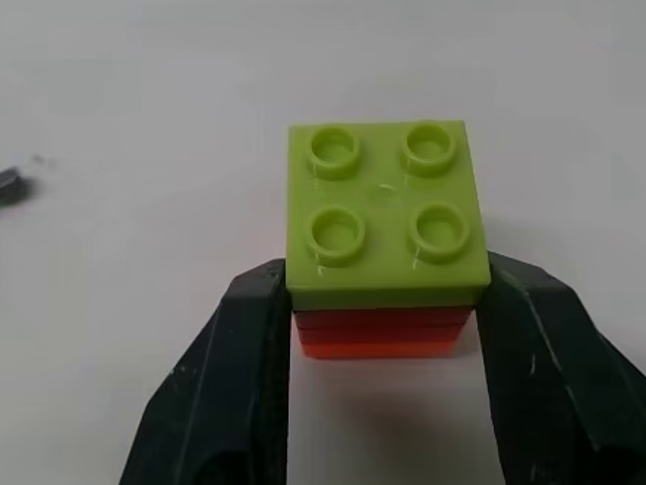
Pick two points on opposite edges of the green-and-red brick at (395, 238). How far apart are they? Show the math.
Real size ≈ 3.0 cm
Edge pixels: (287, 242), (483, 236)
Apparent size = sqrt((483 - 287)^2 + (242 - 236)^2) = 196 px
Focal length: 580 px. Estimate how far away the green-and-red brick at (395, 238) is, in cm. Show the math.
Depth = focal length * real size / apparent size = 580 * 3.0 / 196 = 8.9 cm
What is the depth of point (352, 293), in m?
0.085
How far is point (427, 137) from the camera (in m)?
0.095
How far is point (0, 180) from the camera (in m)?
0.141
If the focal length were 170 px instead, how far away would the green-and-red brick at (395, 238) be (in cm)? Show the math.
Depth = focal length * real size / apparent size = 170 * 3.0 / 196 = 2.6 cm
